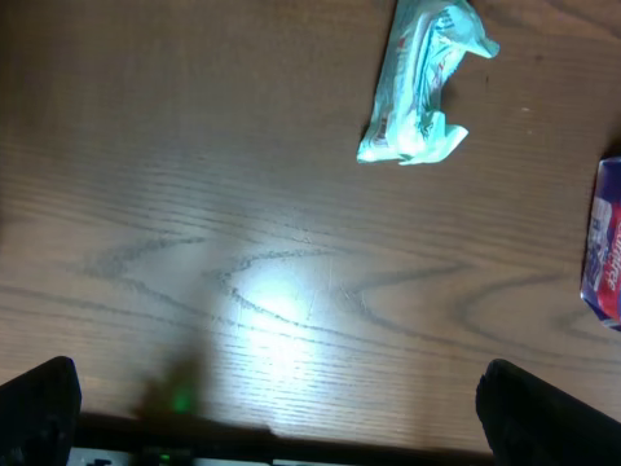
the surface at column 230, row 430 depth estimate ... 15.8 in
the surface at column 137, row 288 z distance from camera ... 13.5 in
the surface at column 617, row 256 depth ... 12.8 in
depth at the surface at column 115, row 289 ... 13.5 in
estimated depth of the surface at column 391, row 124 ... 10.9 in
